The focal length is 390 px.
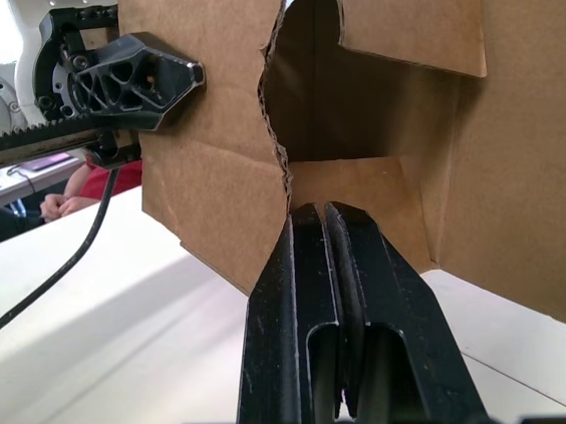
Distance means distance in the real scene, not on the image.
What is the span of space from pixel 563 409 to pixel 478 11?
0.966 feet

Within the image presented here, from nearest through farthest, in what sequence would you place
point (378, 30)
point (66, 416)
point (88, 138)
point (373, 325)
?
point (373, 325) < point (378, 30) < point (88, 138) < point (66, 416)

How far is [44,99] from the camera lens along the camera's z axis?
159 millimetres

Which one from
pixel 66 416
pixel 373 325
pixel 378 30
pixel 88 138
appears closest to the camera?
pixel 373 325

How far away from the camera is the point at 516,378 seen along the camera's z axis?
0.299m

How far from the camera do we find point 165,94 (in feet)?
0.389

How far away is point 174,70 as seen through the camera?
4.36 inches

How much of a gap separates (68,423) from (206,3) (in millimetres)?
312

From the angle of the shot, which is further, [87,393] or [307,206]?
[87,393]

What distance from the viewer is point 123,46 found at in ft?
0.407

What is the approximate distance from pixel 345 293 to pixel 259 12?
6.0 cm

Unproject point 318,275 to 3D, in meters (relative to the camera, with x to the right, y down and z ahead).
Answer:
(0.006, 0.011, 0.066)

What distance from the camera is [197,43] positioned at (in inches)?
4.17

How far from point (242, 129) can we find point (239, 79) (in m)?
0.012

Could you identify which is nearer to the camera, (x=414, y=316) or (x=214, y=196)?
(x=414, y=316)

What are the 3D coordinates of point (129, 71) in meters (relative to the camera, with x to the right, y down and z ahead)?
(-0.049, -0.045, 0.125)

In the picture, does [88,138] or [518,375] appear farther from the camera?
[518,375]

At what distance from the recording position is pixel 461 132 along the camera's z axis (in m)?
0.113

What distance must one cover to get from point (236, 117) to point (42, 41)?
10.3 centimetres

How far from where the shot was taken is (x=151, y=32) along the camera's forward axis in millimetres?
123

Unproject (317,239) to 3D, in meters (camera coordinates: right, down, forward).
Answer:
(0.007, 0.005, 0.074)

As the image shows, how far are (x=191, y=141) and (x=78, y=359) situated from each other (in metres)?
0.309

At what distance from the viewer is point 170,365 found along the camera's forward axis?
1.073ft
